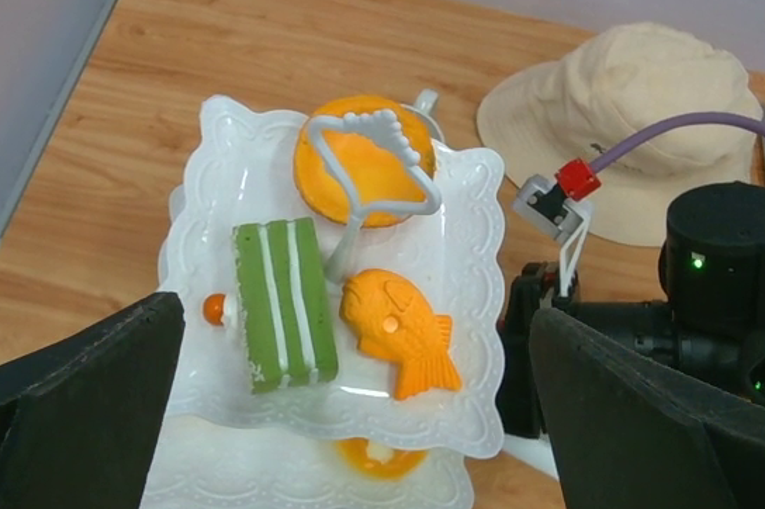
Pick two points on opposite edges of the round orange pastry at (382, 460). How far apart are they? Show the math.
True size ≈ 4.4 cm
Endpoints: (339, 452), (415, 467)
Apparent size = sqrt((415 - 339)^2 + (467 - 452)^2) = 77 px
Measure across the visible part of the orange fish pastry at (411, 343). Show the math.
True size ≈ 6.0 cm
Endpoints: (359, 273), (446, 389)
Apparent size = sqrt((446 - 359)^2 + (389 - 273)^2) = 145 px
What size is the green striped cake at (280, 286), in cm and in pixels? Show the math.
True size ≈ 6.5 cm
Endpoints: (269, 222), (297, 385)
Apparent size = sqrt((297 - 269)^2 + (385 - 222)^2) = 165 px
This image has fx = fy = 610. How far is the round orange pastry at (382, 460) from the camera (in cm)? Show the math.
Distance from the camera = focal length * true size / apparent size = 610 * 4.4 / 77 = 34.9 cm
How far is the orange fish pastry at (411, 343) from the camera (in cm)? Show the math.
Distance from the camera = focal length * true size / apparent size = 610 * 6.0 / 145 = 25.2 cm
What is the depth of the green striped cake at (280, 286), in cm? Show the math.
Distance from the camera = focal length * true size / apparent size = 610 * 6.5 / 165 = 24.0 cm
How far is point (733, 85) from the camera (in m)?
0.54
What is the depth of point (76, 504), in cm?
9.6
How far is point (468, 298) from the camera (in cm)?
27.1
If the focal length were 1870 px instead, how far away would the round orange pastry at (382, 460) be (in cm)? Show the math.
Distance from the camera = focal length * true size / apparent size = 1870 * 4.4 / 77 = 106.9 cm
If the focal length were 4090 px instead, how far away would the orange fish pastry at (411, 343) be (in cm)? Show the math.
Distance from the camera = focal length * true size / apparent size = 4090 * 6.0 / 145 = 169.2 cm
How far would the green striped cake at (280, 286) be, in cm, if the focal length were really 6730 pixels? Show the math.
Distance from the camera = focal length * true size / apparent size = 6730 * 6.5 / 165 = 265.1 cm
